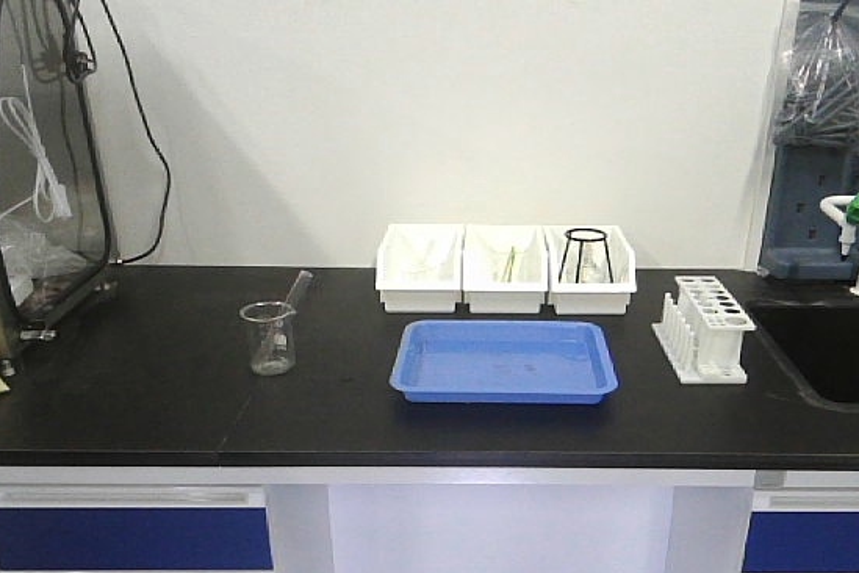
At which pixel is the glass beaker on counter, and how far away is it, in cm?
(271, 323), 120.1 cm
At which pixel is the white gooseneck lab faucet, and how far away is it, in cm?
(850, 212), 127.4 cm
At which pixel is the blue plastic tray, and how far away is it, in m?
(437, 362), 1.239 m
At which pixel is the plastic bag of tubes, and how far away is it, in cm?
(831, 55), 145.0 cm
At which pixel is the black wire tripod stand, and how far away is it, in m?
(582, 235), 1.562 m
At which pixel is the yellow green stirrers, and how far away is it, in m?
(509, 270), 1.564 m
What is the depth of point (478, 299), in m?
1.413
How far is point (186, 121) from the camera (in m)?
1.575
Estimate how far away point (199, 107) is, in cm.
155.4
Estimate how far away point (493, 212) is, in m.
1.607
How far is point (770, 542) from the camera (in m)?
1.094
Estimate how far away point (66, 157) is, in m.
1.555
